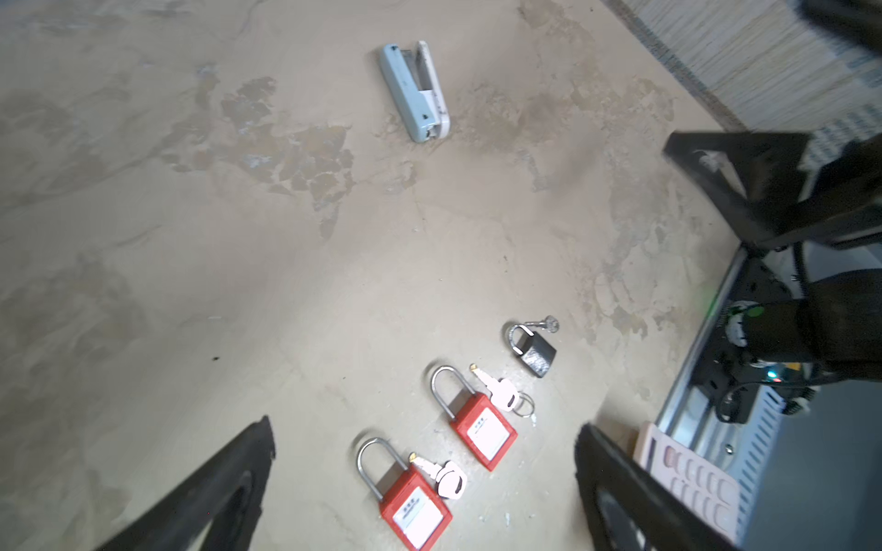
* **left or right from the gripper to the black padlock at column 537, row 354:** right
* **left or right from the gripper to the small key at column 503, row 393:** right
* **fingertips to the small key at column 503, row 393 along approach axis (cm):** 15.0
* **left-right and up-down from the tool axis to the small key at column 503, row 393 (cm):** 7.9 right and 14.5 down
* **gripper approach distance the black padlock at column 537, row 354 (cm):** 17.0
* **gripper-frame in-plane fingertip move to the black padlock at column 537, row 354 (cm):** 11.4 right and 11.9 down
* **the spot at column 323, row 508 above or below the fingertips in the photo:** below
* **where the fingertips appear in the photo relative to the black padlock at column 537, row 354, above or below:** below
